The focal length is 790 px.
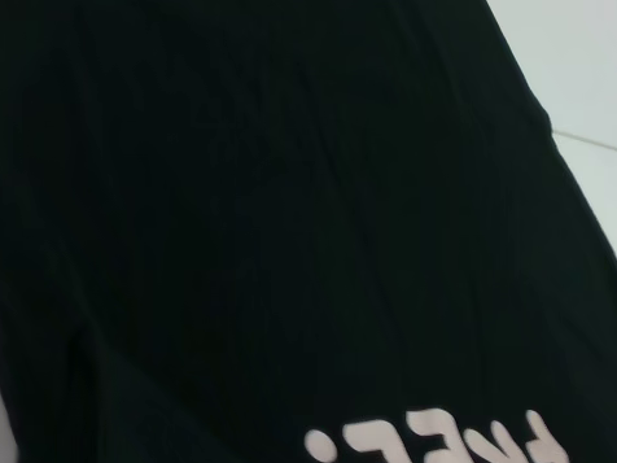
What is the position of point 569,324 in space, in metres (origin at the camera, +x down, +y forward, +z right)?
(0.057, 0.490, 0.159)

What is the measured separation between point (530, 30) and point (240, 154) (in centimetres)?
45.3

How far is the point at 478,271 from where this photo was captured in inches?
17.93

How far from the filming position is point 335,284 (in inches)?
14.50

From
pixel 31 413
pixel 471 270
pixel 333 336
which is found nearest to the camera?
pixel 31 413

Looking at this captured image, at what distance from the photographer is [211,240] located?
0.332 meters

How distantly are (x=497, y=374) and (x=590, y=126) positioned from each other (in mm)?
362

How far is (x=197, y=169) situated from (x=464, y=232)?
0.187 m

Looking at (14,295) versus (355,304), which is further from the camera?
(355,304)

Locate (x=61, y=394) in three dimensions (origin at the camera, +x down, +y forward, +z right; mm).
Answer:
(52, 250, -79)

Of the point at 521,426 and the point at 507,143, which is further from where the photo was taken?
the point at 507,143

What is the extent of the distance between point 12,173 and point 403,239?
0.698ft

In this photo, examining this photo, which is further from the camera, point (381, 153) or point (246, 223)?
point (381, 153)

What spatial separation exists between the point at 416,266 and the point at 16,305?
223mm

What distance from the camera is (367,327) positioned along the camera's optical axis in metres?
0.367

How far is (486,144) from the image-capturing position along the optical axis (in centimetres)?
54.8

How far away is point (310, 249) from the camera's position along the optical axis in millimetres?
370

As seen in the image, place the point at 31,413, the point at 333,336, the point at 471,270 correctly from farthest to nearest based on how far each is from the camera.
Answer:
1. the point at 471,270
2. the point at 333,336
3. the point at 31,413

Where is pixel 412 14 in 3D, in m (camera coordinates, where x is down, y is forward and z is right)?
(-0.157, 0.584, 0.076)

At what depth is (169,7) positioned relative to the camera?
0.400 meters

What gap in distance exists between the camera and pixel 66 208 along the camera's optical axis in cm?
29.2

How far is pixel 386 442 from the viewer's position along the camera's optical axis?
335mm
